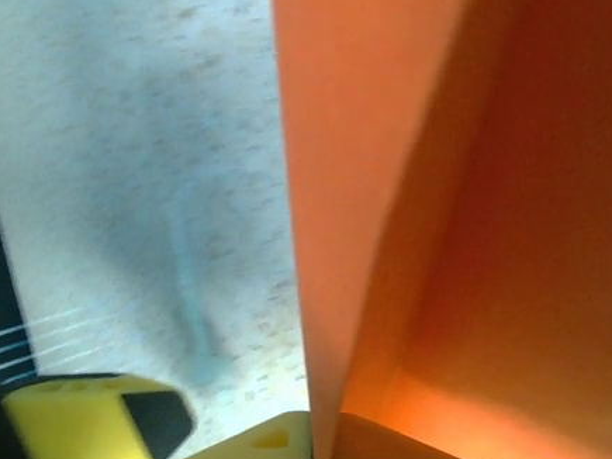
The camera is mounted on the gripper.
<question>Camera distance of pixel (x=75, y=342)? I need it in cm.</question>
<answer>40 cm</answer>
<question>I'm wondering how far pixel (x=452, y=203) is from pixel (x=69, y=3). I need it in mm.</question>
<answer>222 mm</answer>
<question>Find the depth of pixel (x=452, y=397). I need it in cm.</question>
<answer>10 cm</answer>
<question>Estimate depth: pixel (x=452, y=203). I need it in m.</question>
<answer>0.09 m</answer>
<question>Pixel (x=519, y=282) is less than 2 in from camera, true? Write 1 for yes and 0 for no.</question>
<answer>0</answer>
